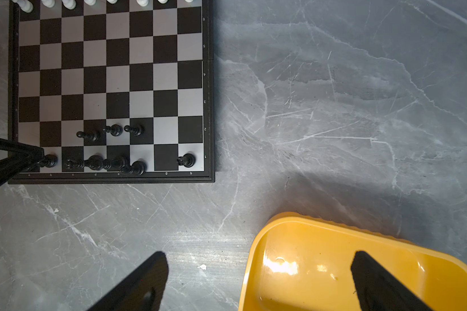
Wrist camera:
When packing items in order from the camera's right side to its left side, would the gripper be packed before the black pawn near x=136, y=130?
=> yes
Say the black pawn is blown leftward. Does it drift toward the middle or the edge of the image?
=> the edge
